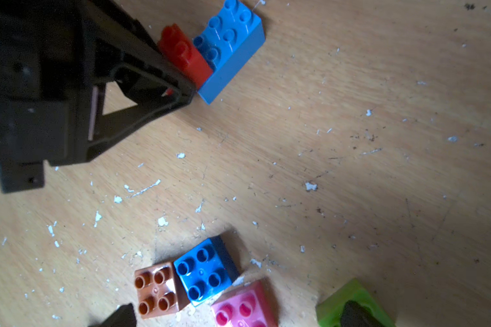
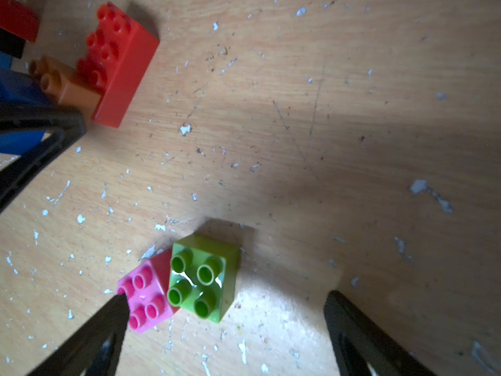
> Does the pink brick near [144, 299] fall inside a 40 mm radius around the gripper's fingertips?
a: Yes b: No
b: No
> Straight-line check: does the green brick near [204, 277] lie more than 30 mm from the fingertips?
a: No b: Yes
a: No
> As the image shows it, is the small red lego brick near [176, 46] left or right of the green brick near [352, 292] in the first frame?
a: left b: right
a: left
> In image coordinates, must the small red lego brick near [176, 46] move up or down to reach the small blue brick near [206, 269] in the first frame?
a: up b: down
b: down
